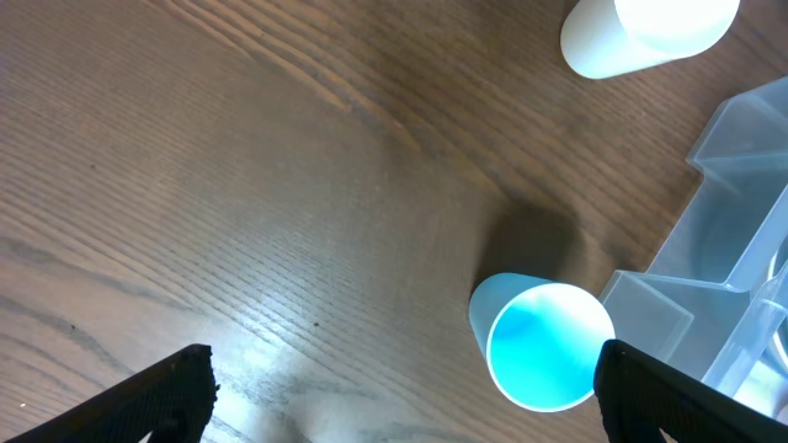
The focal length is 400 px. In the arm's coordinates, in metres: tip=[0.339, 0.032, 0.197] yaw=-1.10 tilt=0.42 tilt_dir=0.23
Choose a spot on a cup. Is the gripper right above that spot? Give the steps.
Cup: pixel (624, 36)
Going straight down, the gripper lands at: (365, 253)
Gap right in the picture: about 0.143 m
Gap up in the picture: about 0.133 m
Picture right, in the arm's axes = (cos(yaw), sin(yaw)) = (cos(-1.10), sin(-1.10)) = (0.454, -0.891)
Picture up, in the arm's axes = (-sin(yaw), cos(yaw)) = (0.891, 0.454)
Move = gap right * picture right + gap up * picture up = 0.143 * (0.454, -0.891) + 0.133 * (0.891, 0.454) = (0.183, -0.067) m
Goal = tip + move = (0.339, 0.032) + (0.183, -0.067) = (0.522, -0.035) m
Distance to move = sqrt(0.183^2 + (-0.067)^2) = 0.195 m
Lined up (within 0.02 m)? 0.195 >= 0.02, so no
